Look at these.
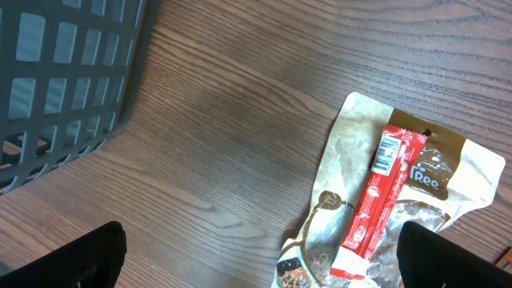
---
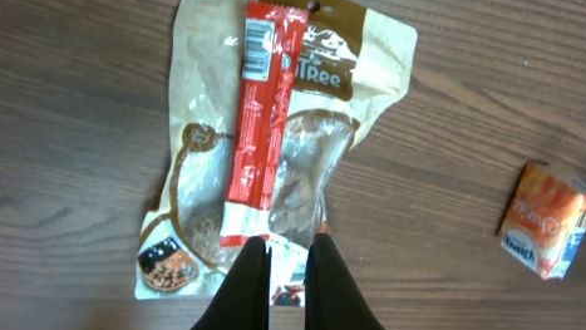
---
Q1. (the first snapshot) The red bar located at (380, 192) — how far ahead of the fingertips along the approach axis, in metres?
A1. 0.116

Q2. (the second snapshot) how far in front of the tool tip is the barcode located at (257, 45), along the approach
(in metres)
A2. 0.147

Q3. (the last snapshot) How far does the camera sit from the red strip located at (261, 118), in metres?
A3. 0.238

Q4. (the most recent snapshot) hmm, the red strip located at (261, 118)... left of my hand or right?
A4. left

